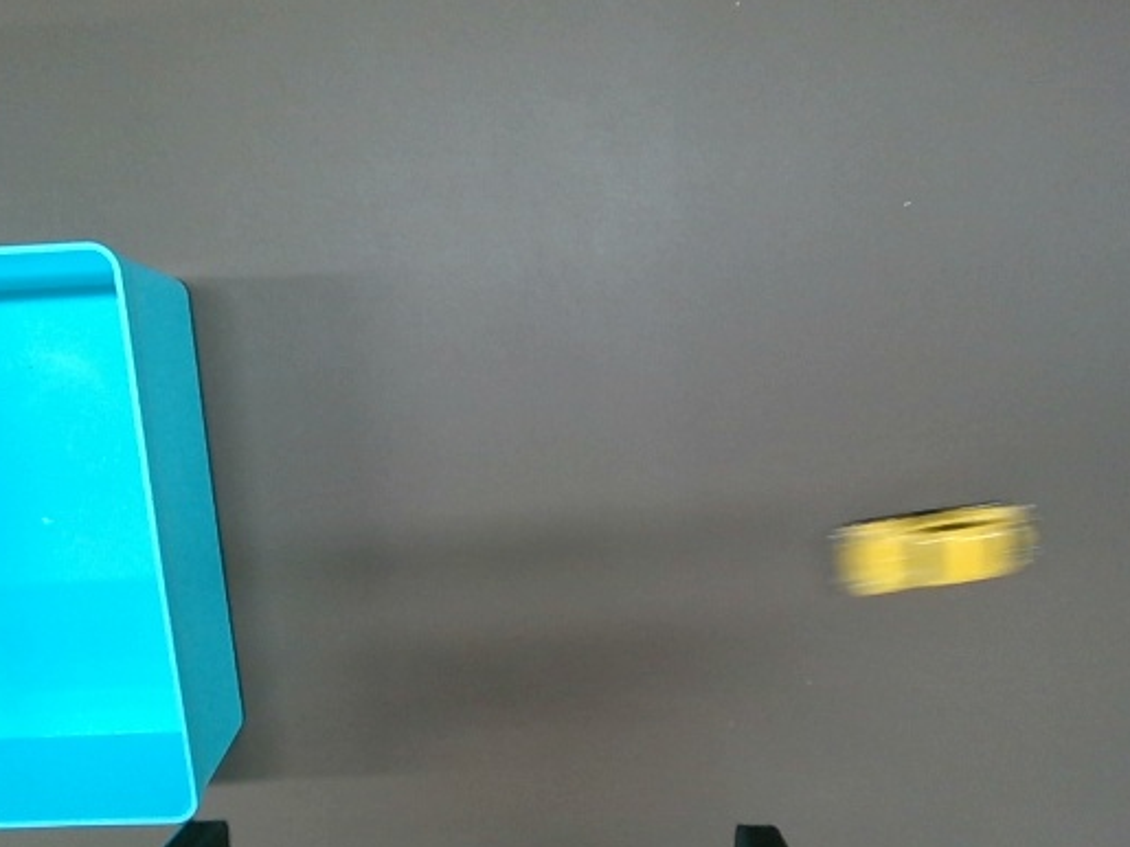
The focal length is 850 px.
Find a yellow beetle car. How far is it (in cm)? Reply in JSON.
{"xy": [938, 547], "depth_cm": 53.8}
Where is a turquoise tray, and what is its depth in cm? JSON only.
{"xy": [205, 551], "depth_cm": 52.5}
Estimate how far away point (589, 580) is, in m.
0.557
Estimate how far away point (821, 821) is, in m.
0.586
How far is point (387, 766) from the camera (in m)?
0.585
